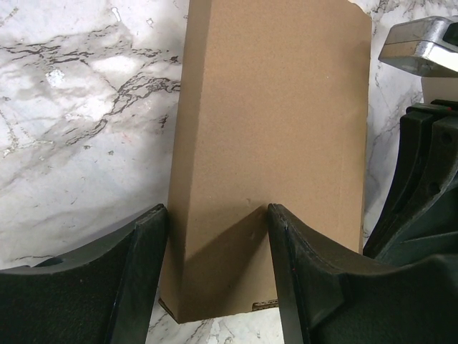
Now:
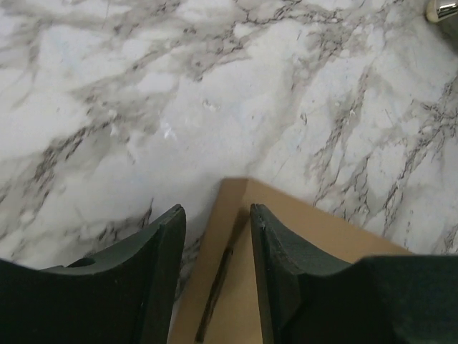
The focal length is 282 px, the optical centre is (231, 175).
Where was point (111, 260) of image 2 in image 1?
on the gripper
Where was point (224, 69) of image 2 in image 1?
out of view
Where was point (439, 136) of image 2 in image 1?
out of view
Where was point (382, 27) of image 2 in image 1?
out of view
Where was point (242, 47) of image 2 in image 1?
out of view
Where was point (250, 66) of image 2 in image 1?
out of view
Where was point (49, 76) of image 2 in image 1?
out of view
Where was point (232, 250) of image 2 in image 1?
moved
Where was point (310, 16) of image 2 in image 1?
out of view
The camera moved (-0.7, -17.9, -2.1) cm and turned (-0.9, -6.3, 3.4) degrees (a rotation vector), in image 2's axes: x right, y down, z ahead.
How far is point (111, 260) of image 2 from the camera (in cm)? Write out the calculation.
In image 1: it moves with the camera, so can't triangulate
Estimated depth ≈ 7.5 cm
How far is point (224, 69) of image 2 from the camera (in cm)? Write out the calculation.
In image 1: out of view, so can't triangulate
Estimated depth ≈ 18.7 cm
